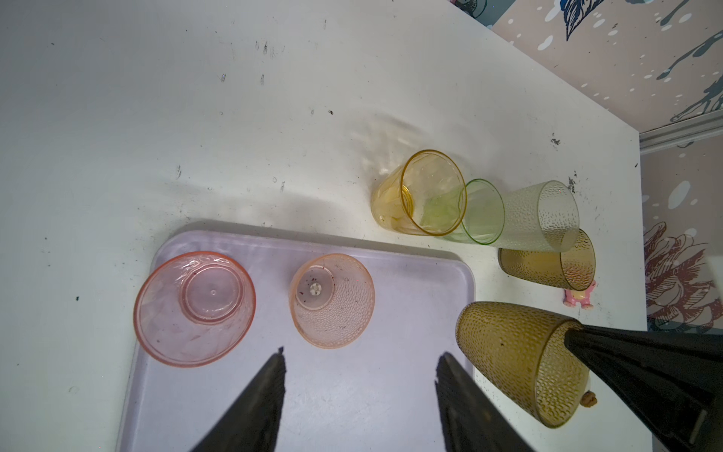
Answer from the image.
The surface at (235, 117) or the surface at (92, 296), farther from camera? The surface at (235, 117)
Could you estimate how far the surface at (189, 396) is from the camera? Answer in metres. Approximately 0.232m
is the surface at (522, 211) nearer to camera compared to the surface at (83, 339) No
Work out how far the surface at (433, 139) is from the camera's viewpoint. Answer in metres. Approximately 0.381m
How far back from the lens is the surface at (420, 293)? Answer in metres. Approximately 0.341m
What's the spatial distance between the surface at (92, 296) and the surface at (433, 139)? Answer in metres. Approximately 0.414m
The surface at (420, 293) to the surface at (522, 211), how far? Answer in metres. Approximately 0.155m
